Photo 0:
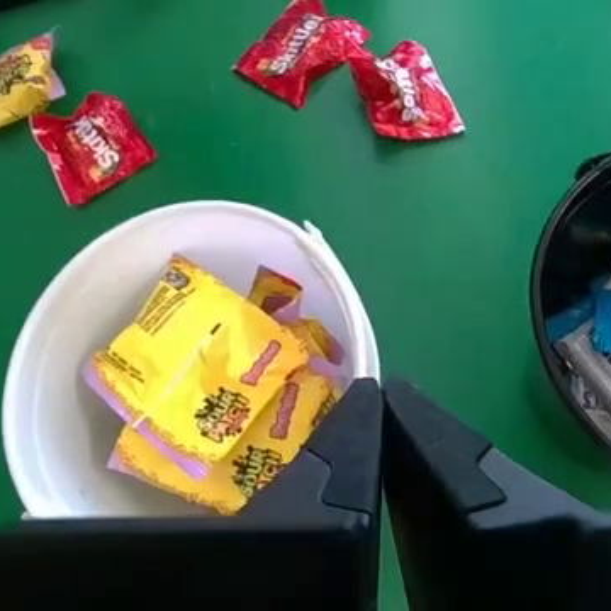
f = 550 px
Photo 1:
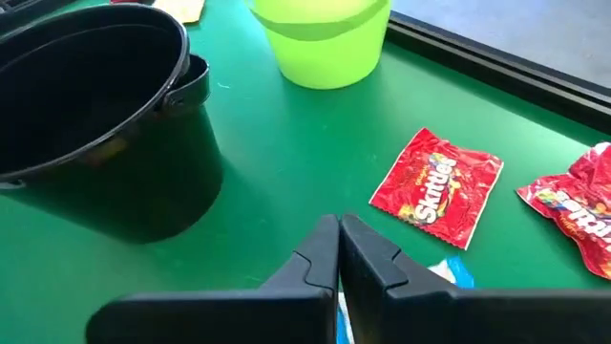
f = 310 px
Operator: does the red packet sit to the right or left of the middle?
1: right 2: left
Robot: 1: right
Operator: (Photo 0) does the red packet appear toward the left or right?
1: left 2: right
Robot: 1: left
